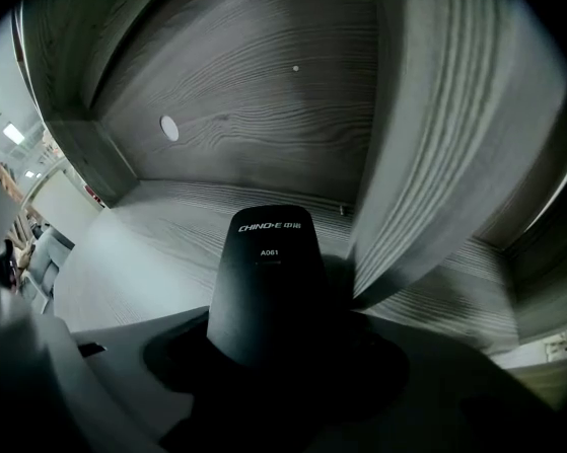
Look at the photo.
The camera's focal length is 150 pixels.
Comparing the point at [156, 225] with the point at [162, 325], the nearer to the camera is the point at [162, 325].
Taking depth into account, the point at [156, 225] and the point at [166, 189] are 0.12 metres apart.
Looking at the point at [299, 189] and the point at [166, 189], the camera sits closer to the point at [299, 189].
